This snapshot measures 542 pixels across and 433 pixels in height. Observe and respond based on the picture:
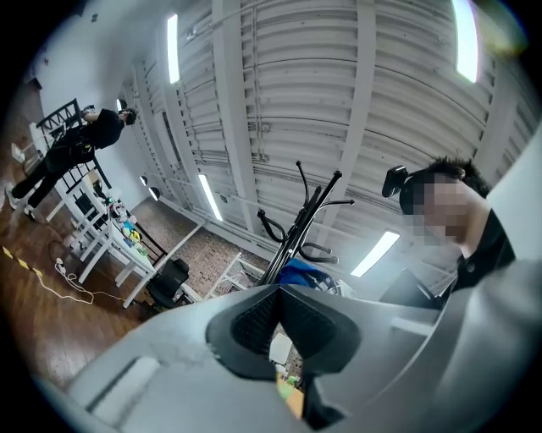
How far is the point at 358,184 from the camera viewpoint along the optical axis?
5.199ft

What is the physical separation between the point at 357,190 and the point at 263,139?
5.349 feet

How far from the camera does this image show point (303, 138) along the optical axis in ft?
5.046

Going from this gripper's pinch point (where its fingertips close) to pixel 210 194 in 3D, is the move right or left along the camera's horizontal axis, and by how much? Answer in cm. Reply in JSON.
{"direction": "left", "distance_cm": 138.4}

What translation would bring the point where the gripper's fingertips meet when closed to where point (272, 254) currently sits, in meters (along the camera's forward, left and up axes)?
(3.180, 0.123, -0.838)

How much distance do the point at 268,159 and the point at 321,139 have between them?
92.5 centimetres

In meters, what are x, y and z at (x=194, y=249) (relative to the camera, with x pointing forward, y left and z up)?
(3.357, 2.443, -0.853)

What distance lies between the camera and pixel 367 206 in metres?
1.706

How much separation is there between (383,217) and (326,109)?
5.744 ft

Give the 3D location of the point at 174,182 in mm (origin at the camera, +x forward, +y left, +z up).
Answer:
(3883, 3816, 1458)

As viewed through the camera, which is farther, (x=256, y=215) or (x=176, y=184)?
(x=176, y=184)

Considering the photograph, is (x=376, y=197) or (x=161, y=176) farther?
(x=161, y=176)

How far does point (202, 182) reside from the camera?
226.8 centimetres

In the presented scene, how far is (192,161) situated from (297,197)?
9.594ft

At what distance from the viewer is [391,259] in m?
1.897

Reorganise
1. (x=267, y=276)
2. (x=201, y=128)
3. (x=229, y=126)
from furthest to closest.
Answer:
1. (x=201, y=128)
2. (x=229, y=126)
3. (x=267, y=276)

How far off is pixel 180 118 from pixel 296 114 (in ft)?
9.259

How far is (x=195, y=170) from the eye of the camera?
3.018 m

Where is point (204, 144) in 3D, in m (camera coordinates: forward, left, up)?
(2.377, 1.615, 1.734)

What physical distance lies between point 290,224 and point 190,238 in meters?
3.249

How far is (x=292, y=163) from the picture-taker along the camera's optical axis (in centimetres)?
187.4

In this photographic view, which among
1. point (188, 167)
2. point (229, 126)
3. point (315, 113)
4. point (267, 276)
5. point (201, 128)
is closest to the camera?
point (267, 276)

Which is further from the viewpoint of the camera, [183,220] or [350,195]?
[183,220]

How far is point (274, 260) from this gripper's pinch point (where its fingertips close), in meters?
0.232

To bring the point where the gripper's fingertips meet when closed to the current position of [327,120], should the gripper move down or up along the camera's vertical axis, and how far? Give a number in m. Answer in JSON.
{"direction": "up", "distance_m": 1.284}

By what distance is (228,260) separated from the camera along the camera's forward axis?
3.191 metres

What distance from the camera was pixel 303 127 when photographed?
1439 millimetres
